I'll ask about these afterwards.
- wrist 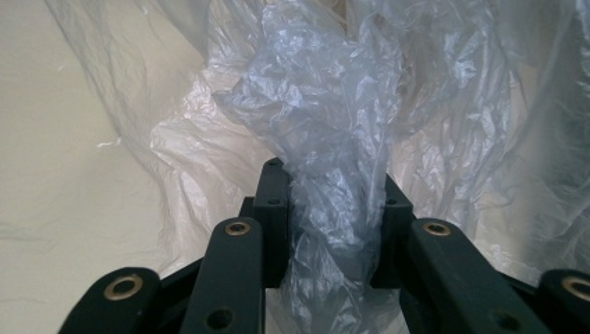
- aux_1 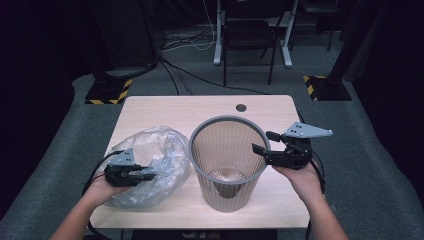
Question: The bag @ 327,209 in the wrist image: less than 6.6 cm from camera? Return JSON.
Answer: {"result": false}

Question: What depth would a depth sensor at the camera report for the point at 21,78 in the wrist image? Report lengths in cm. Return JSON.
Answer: {"result_cm": 27.6}

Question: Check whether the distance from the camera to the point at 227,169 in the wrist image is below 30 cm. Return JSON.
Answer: {"result": true}

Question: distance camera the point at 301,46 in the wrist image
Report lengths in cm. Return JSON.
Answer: {"result_cm": 11.7}

